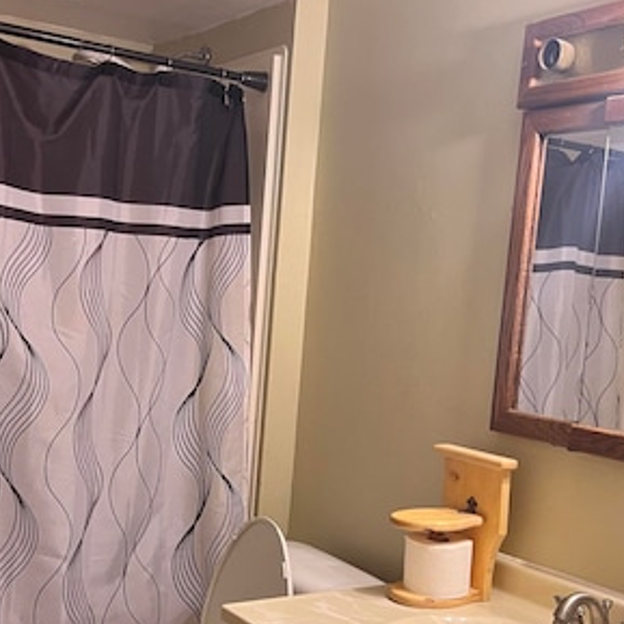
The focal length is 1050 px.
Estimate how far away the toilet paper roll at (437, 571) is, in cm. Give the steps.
Opposite edges: (402, 567), (471, 567)
Actual span ~ 12.1 cm
Span in pixels = 471 - 402 = 69 px
Distance = focal length * actual span / span in pixels = 1050 * 12.1 / 69 = 184.1 cm
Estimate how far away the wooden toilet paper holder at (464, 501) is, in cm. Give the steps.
Opposite edges: (452, 443), (452, 607)
Actual span ~ 29.5 cm
Span in pixels = 607 - 443 = 164 px
Distance = focal length * actual span / span in pixels = 1050 * 29.5 / 164 = 188.9 cm
